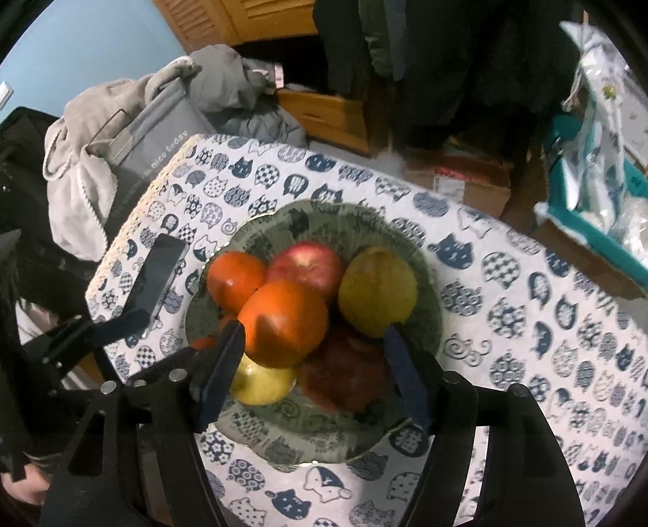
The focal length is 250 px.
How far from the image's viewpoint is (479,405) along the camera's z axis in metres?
0.064

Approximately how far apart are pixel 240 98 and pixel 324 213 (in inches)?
21.42

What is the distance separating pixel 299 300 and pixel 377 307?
0.058 meters

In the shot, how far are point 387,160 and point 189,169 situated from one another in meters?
0.603

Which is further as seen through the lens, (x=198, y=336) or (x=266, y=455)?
(x=198, y=336)

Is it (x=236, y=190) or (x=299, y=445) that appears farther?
(x=236, y=190)

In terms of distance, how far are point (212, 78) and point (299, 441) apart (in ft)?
2.555

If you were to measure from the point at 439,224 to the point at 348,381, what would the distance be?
178 mm

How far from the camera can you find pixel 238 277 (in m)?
0.222

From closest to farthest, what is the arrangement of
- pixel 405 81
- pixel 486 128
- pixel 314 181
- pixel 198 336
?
pixel 198 336 → pixel 314 181 → pixel 405 81 → pixel 486 128

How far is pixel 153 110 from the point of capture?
332 millimetres

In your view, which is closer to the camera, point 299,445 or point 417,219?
point 299,445

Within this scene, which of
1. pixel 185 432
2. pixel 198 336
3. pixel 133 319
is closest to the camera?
pixel 185 432

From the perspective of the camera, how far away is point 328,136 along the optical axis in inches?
30.23

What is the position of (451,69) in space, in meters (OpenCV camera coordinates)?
(0.200, -0.295, 0.269)

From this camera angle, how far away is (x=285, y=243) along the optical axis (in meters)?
0.296

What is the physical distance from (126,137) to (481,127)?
2.449ft

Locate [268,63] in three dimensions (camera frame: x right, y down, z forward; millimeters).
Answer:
(-180, -673, 649)

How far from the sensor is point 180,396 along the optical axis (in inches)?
2.51

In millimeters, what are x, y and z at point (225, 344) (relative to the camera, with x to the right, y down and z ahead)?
(-39, 32, 92)

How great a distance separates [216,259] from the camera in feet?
0.774

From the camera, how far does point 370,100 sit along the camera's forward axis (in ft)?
1.887

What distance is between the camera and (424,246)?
24.8 centimetres
